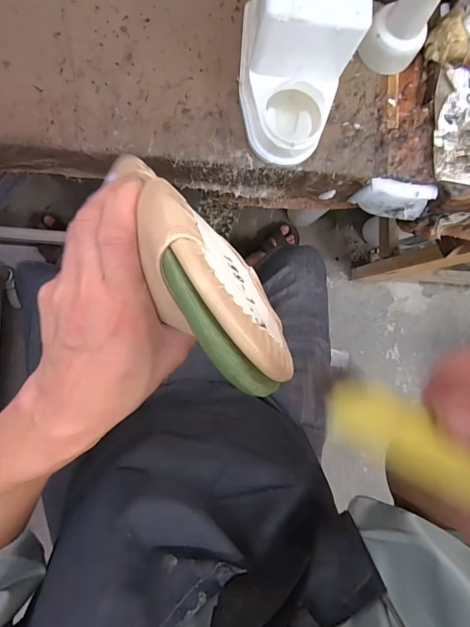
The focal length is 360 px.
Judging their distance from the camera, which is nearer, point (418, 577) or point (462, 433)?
point (462, 433)

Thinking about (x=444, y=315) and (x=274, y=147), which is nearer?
(x=274, y=147)

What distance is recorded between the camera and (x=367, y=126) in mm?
428

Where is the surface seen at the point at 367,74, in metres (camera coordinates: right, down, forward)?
(0.163, -0.297, 0.430)

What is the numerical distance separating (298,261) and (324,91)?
28.8 centimetres

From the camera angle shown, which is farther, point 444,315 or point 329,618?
point 444,315

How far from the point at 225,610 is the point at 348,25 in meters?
0.448

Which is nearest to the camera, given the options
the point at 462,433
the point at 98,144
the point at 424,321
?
the point at 462,433

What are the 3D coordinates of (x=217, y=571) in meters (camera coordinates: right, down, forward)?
(-0.012, 0.154, 0.240)

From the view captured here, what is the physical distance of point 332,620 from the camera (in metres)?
0.226

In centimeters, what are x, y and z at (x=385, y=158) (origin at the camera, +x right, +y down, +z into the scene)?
(18.0, -18.9, 43.3)

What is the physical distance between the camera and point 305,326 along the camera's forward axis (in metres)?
0.574

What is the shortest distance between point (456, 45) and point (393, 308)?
0.832 metres

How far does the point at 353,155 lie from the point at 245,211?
68.4 centimetres

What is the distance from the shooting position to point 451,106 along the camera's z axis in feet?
1.433

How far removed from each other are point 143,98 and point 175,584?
0.444m

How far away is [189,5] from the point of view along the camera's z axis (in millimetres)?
400

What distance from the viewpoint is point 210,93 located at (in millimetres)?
404

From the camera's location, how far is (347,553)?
0.849ft

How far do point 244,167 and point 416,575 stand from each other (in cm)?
38.0

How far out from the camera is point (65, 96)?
1.237 feet

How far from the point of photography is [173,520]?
0.269 metres

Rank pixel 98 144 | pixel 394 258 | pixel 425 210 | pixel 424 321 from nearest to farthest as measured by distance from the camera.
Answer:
1. pixel 98 144
2. pixel 425 210
3. pixel 394 258
4. pixel 424 321
